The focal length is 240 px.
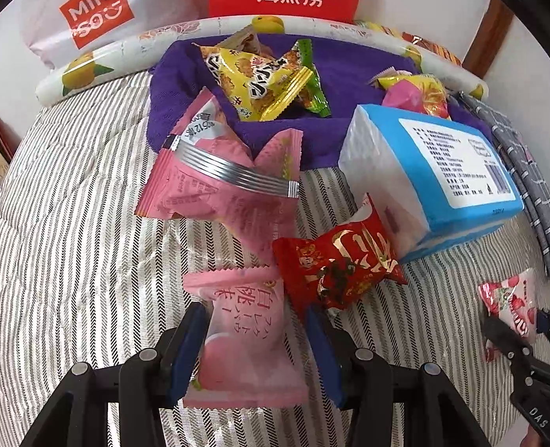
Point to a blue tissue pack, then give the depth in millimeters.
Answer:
(428, 178), 104 millimeters

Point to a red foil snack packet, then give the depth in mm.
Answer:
(338,269), 111 mm

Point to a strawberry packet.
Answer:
(511, 300)

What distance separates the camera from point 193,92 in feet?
0.594

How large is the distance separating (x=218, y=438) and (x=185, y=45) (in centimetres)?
34.9

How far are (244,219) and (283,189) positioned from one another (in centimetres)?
2.6

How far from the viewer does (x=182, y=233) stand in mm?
139

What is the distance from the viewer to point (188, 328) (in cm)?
8.5

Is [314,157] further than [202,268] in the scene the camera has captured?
Yes

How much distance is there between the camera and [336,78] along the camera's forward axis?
250mm

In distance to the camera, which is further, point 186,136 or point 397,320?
point 397,320

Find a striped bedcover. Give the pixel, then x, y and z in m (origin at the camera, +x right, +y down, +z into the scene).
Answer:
[63, 229], at (-0.158, 0.000, 0.129)

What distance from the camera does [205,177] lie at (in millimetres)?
96

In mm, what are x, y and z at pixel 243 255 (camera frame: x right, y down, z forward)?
(-18, 18, 136)

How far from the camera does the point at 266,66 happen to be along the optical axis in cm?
15.2

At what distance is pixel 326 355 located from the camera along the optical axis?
0.261 ft

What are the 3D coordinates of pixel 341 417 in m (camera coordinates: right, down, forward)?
(0.039, 0.103, 0.095)

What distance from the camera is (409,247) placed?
0.110 m

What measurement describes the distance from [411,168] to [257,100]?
112 millimetres

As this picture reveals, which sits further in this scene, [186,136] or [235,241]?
[235,241]

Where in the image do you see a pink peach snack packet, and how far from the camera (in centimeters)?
(248, 346), 9.7 centimeters

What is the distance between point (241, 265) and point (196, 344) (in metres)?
0.056

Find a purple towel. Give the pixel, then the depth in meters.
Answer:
[354,78], 0.257 meters
